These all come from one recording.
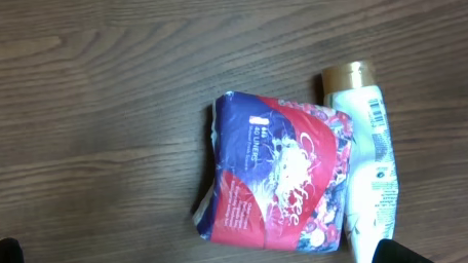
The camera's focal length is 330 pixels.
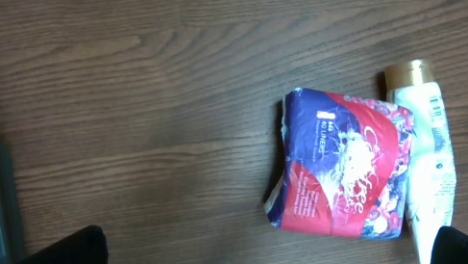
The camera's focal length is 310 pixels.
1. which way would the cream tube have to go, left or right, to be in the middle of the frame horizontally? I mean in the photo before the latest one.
left
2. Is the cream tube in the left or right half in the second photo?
right
